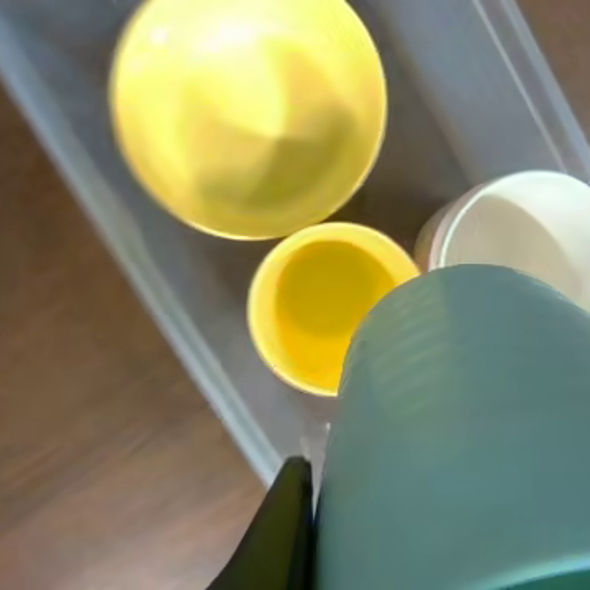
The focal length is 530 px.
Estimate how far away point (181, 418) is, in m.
0.324
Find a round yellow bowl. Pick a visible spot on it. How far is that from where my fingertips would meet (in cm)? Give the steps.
Where the fingertips would meet: pixel (322, 485), depth ≈ 9.5 cm
Round yellow bowl: pixel (248, 99), depth ≈ 27.7 cm
Forward = object depth − fingertip depth = 27.7 − 9.5 = 18.2 cm
Right of the fingertips ≈ -4.1 cm
Down from the fingertips ≈ -13.7 cm
Total distance = √(forward² + right² + down²) = √(18.2² + (-4.1)² + (-13.7)²) = 23.1 cm
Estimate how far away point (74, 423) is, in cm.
32.0
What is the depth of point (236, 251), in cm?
31.4
